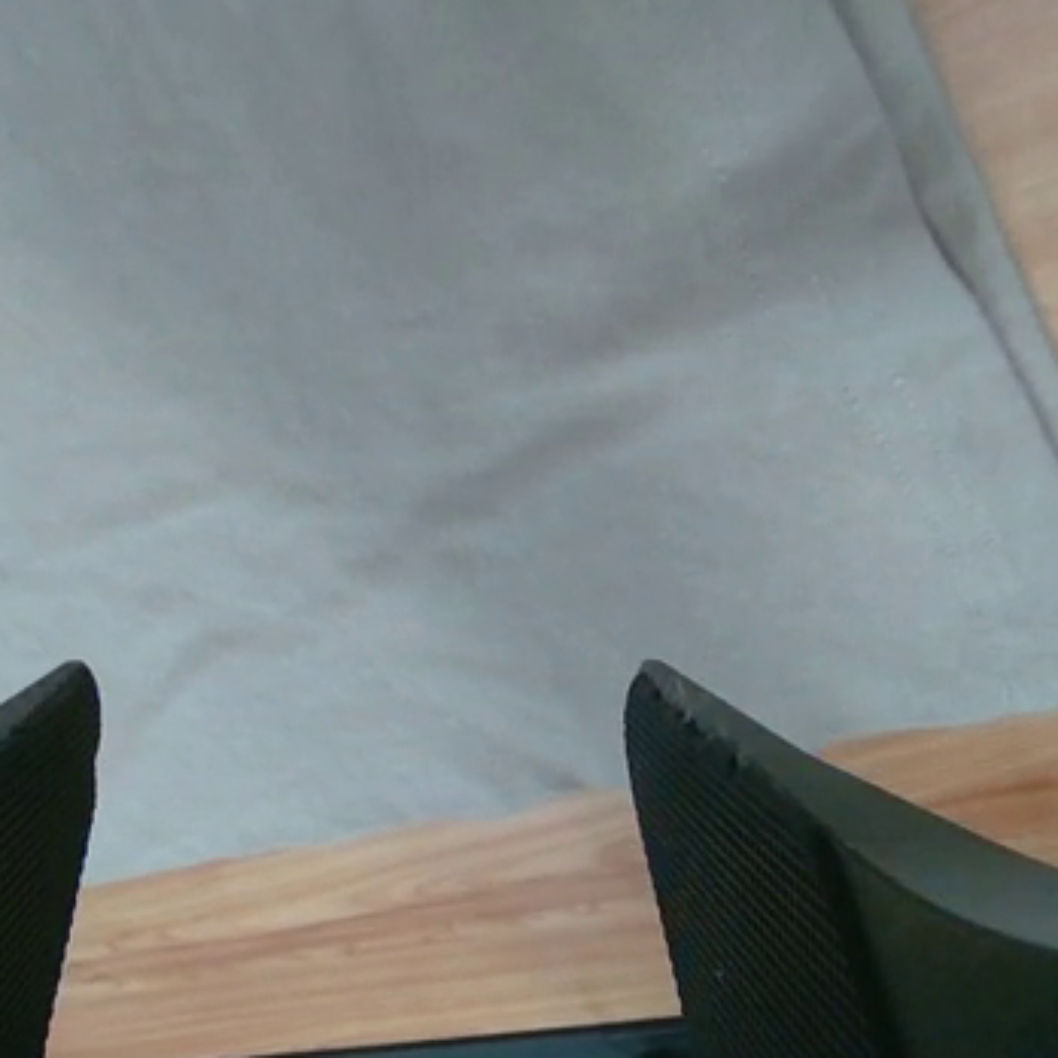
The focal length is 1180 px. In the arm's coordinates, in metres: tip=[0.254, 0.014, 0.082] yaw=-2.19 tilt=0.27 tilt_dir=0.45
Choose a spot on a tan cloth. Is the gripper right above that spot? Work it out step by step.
Tan cloth: pixel (177, 256)
Spot straight below the gripper: (459, 386)
Gap right in the picture ≈ -0.047 m
Gap up in the picture ≈ 0.019 m
Picture right, in the arm's axes = (cos(yaw), sin(yaw)) = (cos(-2.19), sin(-2.19)) = (-0.580, -0.814)
Picture up, in the arm's axes = (-sin(yaw), cos(yaw)) = (0.814, -0.580)
Move = gap right × picture right + gap up × picture up = -0.047 × (-0.580, -0.814) + 0.019 × (0.814, -0.580) = (0.043, 0.027) m
Target = tip + move = (0.254, 0.014) + (0.043, 0.027) = (0.297, 0.041) m
Length of the move = √(0.043² + 0.027²) = 0.051 m
Lined up (within 0.02 m)? 0.051 ≥ 0.02, so no
